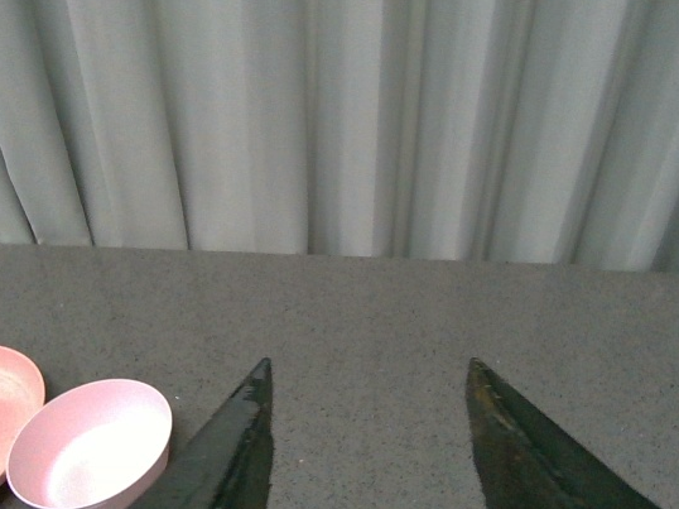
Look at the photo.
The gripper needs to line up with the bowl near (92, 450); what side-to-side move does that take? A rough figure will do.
left by 20 centimetres
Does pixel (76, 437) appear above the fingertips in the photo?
no
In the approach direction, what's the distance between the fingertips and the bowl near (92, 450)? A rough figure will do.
21 centimetres
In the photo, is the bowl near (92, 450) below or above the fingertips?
below
